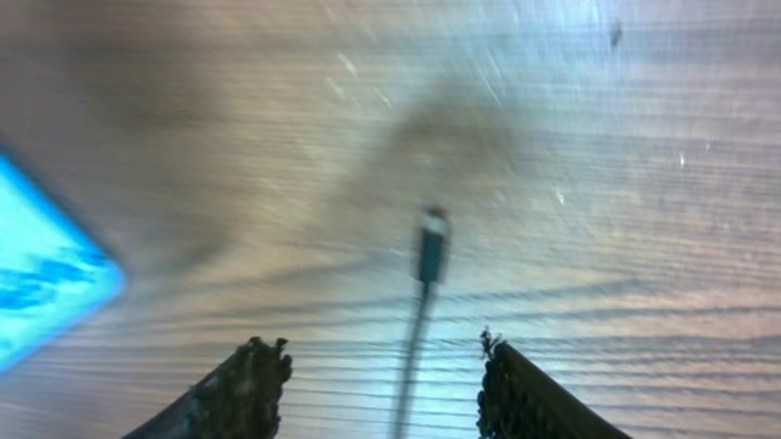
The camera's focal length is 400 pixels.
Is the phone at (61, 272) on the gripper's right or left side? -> left
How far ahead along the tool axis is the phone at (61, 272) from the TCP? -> 0.5 inches
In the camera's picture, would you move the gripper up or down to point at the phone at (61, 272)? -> up
